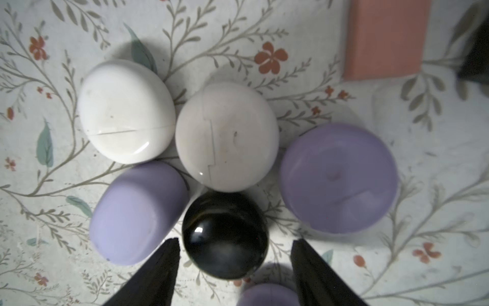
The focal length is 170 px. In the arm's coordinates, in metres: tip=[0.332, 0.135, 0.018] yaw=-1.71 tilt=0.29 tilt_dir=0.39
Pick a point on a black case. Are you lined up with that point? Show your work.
Black case: at (224, 236)
Spot straight below the gripper: (238, 247)
Offset right in the image ≈ -0.006 m
Offset up in the image ≈ 0.010 m
Image right, in the arm's axes = (cos(yaw), sin(yaw)) = (cos(-1.71), sin(-1.71)) = (-0.139, -0.990)
Image up, in the arm's axes = (-sin(yaw), cos(yaw)) = (0.990, -0.139)
Move = offset right · image right + offset up · image up = -0.006 · (-0.139, -0.990) + 0.010 · (0.990, -0.139) = (0.011, 0.005) m
Target = tip + move = (0.332, 0.135) + (0.011, 0.005) = (0.343, 0.140) m
Distance to move = √(0.011² + 0.005²) = 0.012 m
Lined up (within 0.02 m)? 0.012 < 0.02, so yes
